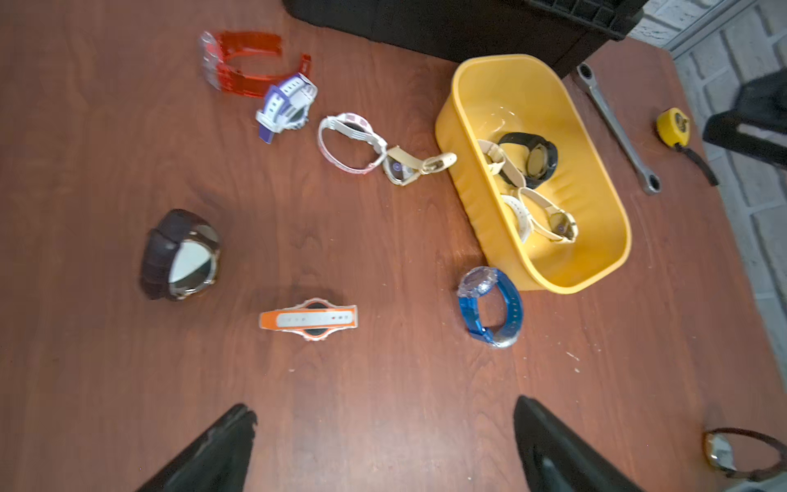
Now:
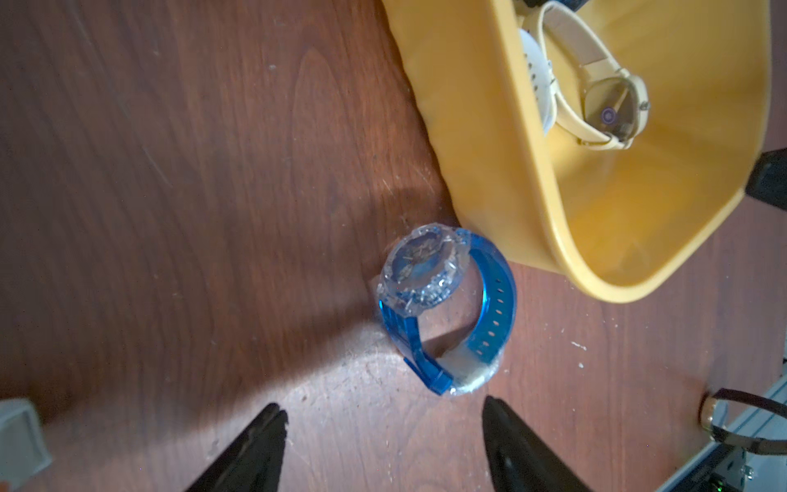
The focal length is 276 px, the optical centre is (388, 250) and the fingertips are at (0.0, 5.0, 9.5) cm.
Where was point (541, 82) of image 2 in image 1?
[523, 214]
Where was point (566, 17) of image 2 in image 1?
[530, 191]
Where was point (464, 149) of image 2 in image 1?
[492, 238]
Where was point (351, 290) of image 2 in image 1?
[445, 294]
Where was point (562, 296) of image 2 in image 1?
[555, 321]
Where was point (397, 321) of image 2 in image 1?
[468, 305]
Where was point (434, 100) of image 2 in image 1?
[478, 220]
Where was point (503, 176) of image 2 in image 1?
[508, 246]
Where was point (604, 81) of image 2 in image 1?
[554, 214]
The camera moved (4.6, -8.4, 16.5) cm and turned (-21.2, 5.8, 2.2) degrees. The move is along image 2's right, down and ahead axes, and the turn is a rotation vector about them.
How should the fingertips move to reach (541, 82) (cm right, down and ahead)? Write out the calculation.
Same point in image 1: (523, 214)
Lens distortion: small
Without the rotation = (523, 214) rotated by (21.2, -5.8, -2.2) degrees = (501, 98)
Shift in x = 501 − 541 = -40 px
Pixels from centre = 501 − 388 = 113 px
Depth = (focal length × move right − pixels from centre × move ahead) ÷ shift = (276 × 4.6 − 113 × 16.5) ÷ (-40) = (1269.6 − 1864.5) ÷ (-40) = -594.9 ÷ (-40) = 14.9 cm
Right of the camera ≈ 8.3 cm
Down from the camera ≈ -8.6 cm
From the fingertips = (right, down, depth) − fingertips = (8.3, -8.6, 14.9) − (0.0, 5.0, 9.5) = (8.3, -13.6, 5.4) cm
Is that point where the fingertips would close? no
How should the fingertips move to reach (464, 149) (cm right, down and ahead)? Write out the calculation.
Same point in image 1: (492, 238)
Lens distortion: small, but non-square pixels can throw off triangulation
Depth by eye ≈ 11.9 cm
Right of the camera ≈ 3.3 cm
Down from the camera ≈ -4.1 cm
From the fingertips = (right, down, depth) − fingertips = (3.3, -4.1, 11.9) − (0.0, 5.0, 9.5) = (3.3, -9.1, 2.4) cm
Is that point where the fingertips would close? no
